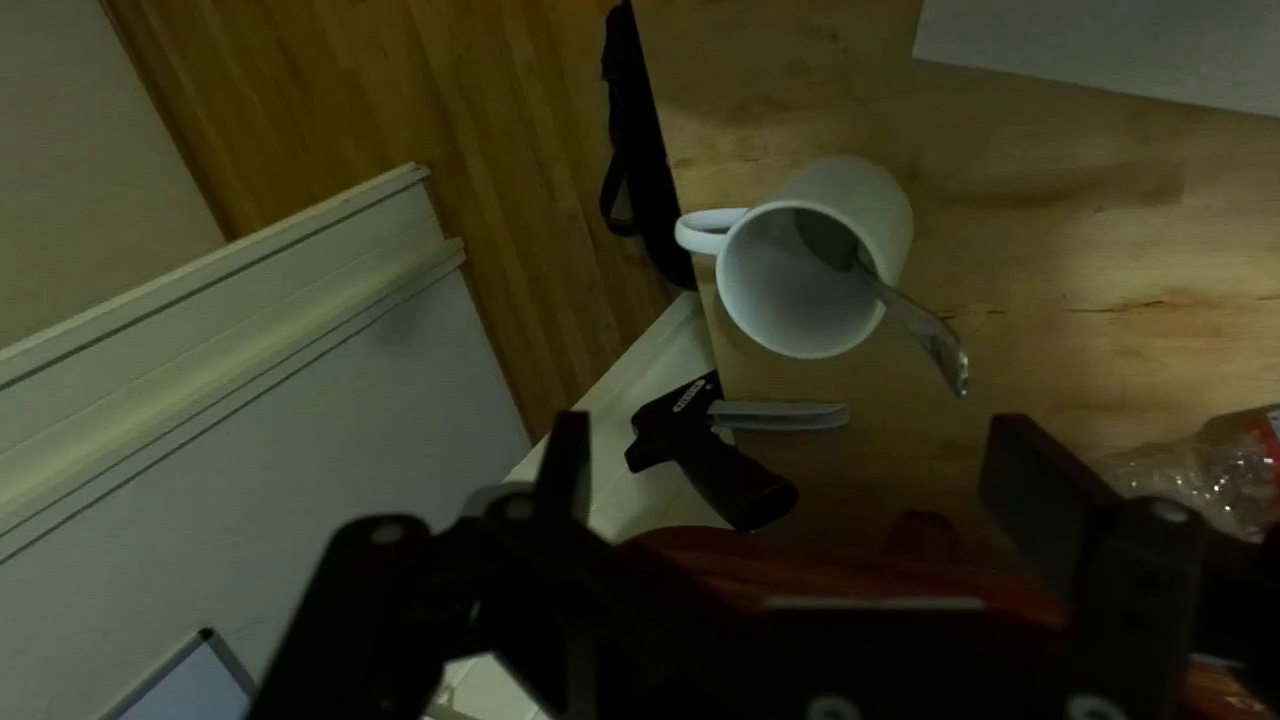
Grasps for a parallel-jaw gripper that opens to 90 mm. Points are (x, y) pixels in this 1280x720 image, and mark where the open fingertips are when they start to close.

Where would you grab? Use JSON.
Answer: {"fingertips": [[795, 172], [877, 339]]}

